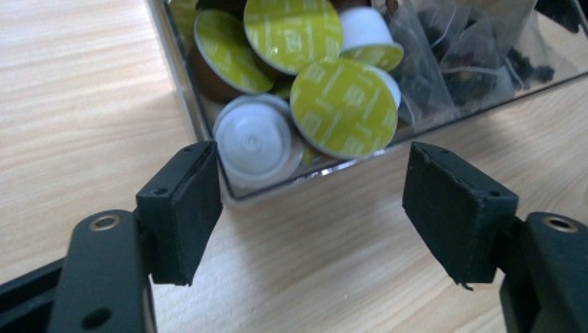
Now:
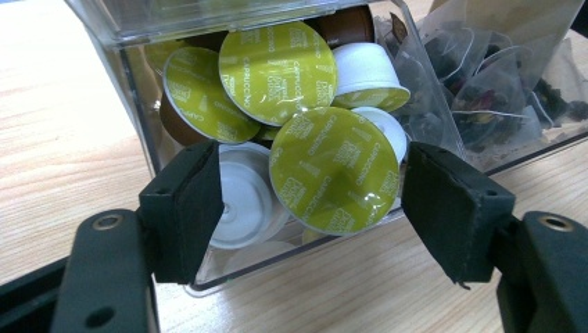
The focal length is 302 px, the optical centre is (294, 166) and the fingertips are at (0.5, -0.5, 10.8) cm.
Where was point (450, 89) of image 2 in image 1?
[435, 56]
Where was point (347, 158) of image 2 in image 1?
[354, 98]
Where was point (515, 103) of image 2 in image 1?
[490, 61]
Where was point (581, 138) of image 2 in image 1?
[543, 90]
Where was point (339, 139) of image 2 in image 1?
[347, 83]
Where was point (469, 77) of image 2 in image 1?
[452, 44]
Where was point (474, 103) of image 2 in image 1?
[457, 63]
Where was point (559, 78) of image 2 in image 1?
[528, 47]
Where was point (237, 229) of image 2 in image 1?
[262, 161]
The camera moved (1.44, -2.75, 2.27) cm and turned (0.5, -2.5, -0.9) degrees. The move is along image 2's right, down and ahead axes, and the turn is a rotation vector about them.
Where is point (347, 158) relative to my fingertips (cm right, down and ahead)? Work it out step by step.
In image 1: (354, 98)
Lens distortion: small
Corrected for the turn = (354, 98) rotated by (-0.5, 2.5, 0.9) degrees = (369, 101)
Disparity in y = 101 − 158 = -57 px
Pixels from centre = 101 − 166 = -65 px
Depth = (focal length × move down − pixels from centre × move ahead) / disparity = (302 × (-2.75) − (-65) × 2.27) / (-57) = (-830.5 − (-147.55)) / (-57) = -682.95 / (-57) = 12.0 cm
Right of the camera = (x − centre x) × depth / focal length = (347 − 294) × 12.0 / 302 = 2.1 cm
Down from the camera = (y − centre y) × depth / focal length = (158 − 166) × 12.0 / 302 = -0.3 cm
Offset = (right, down, depth) − fingertips = (2.1, -0.3, 12.0) − (0.5, -0.5, 10.8) = (1.6, 0.2, 1.2) cm
Would closing now pinch that exact spot? maybe
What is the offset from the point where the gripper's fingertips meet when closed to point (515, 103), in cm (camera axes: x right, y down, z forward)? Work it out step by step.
In image 1: (490, 61)
Lens distortion: small
Corrected for the turn = (490, 61) rotated by (-0.5, 2.5, 0.9) degrees = (510, 64)
Disparity in y = 64 − 103 = -39 px
Pixels from centre = 64 − 166 = -102 px
Depth = (focal length × move down − pixels from centre × move ahead) / disparity = (302 × (-2.75) − (-102) × 2.27) / (-39) = (-830.5 − (-231.54)) / (-39) = -598.96 / (-39) = 15.4 cm
Right of the camera = (x − centre x) × depth / focal length = (515 − 294) × 15.4 / 302 = 11.3 cm
Down from the camera = (y − centre y) × depth / focal length = (103 − 166) × 15.4 / 302 = -3.2 cm
Offset = (right, down, depth) − fingertips = (11.3, -3.2, 15.4) − (0.5, -0.5, 10.8) = (10.8, -2.7, 4.6) cm
Would closing now pinch that exact spot? no
